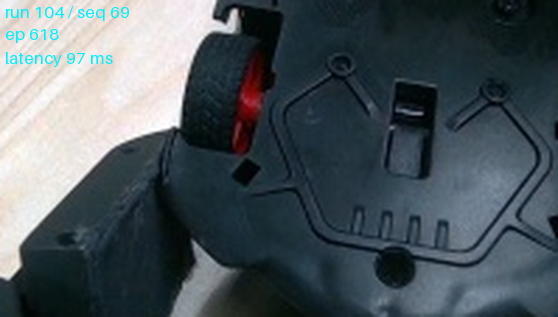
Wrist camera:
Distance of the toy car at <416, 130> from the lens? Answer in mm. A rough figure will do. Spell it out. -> eighty millimetres
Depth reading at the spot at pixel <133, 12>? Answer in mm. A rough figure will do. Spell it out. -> one hundred fifty-one millimetres
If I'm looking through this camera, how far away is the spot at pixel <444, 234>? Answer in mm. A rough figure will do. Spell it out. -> seventy-three millimetres
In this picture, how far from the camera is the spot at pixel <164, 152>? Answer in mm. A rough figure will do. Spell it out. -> eighty-eight millimetres
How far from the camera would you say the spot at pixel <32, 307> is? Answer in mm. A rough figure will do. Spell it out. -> sixty-eight millimetres
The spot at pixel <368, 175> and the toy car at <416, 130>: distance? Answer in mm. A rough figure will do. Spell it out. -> ten millimetres
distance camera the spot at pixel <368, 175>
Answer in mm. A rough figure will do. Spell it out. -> seventy-six millimetres
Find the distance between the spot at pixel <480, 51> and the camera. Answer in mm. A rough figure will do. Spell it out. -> eighty-one millimetres
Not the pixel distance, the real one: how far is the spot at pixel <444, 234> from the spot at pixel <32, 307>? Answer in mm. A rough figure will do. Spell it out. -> forty-seven millimetres
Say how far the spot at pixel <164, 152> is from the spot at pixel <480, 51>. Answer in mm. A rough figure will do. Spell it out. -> forty-six millimetres
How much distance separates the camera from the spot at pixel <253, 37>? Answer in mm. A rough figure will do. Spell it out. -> eighty-seven millimetres
